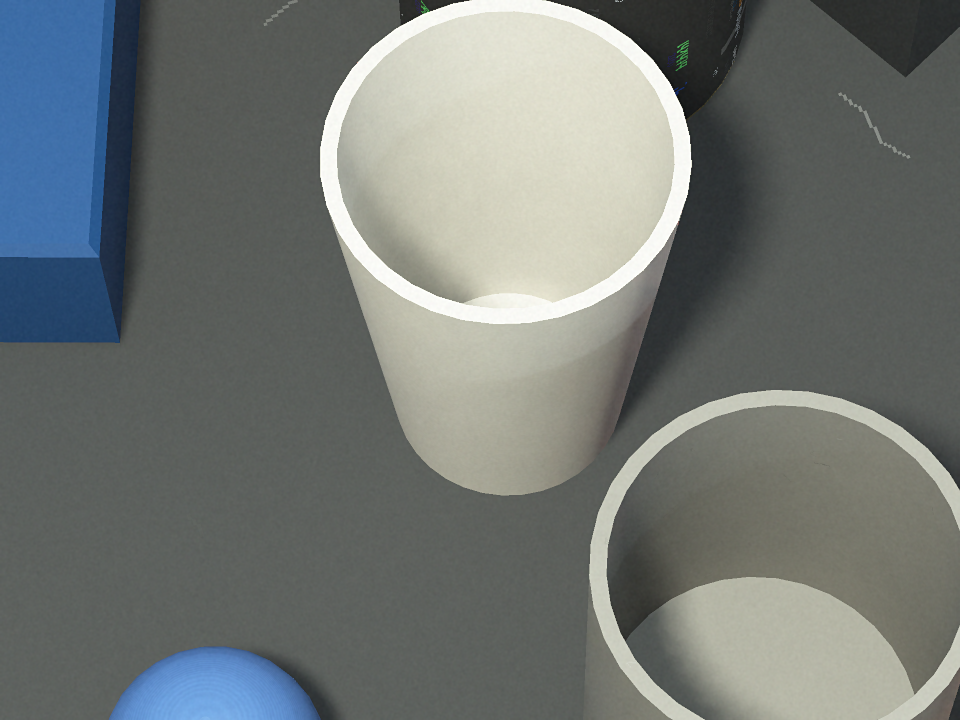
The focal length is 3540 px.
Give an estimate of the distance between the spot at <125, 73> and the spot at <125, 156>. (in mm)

17

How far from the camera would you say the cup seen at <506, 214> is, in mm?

704

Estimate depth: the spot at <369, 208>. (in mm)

667

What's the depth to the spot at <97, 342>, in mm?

728

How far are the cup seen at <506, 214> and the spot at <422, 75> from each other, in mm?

56

